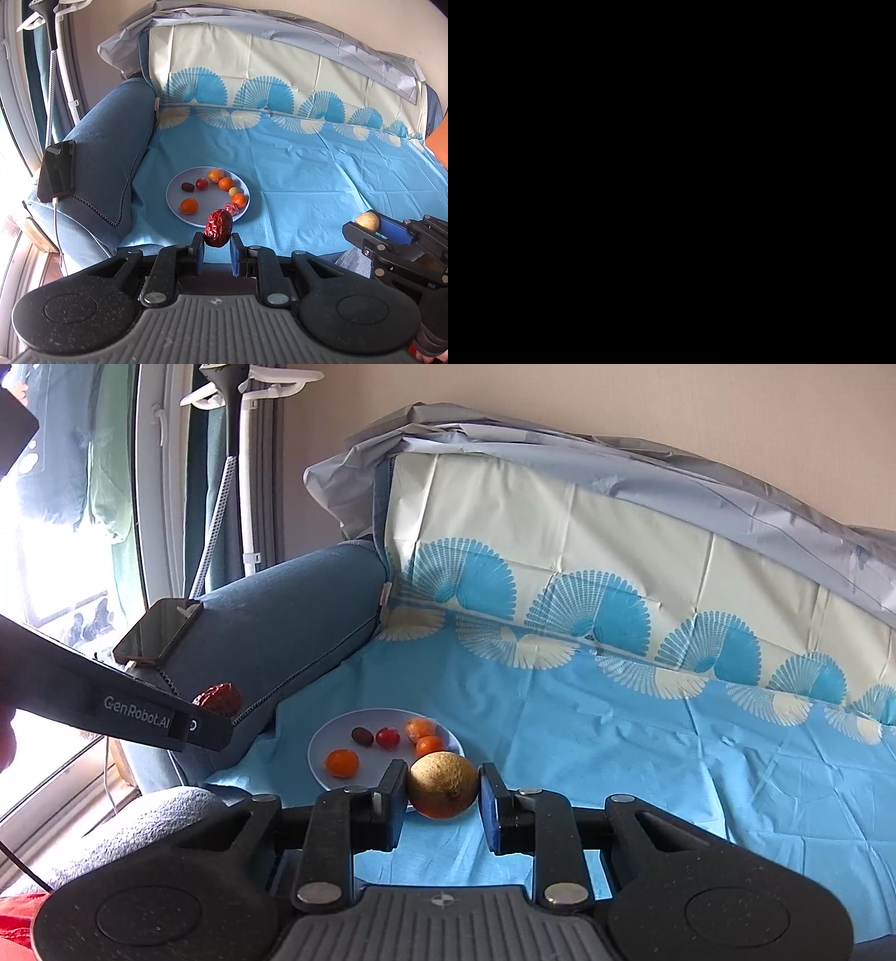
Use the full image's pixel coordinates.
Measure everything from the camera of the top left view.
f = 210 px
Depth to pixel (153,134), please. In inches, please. 28.2 in
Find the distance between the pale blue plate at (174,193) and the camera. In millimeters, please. 489 mm
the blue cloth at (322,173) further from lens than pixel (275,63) No
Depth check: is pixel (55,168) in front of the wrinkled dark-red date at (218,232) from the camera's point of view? No
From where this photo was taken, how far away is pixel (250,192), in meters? 0.528 m
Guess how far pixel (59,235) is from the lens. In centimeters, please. 30.5 cm
